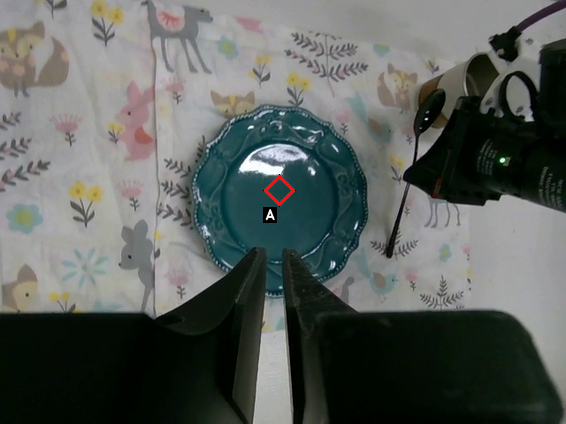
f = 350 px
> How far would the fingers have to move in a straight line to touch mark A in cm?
23.8 cm
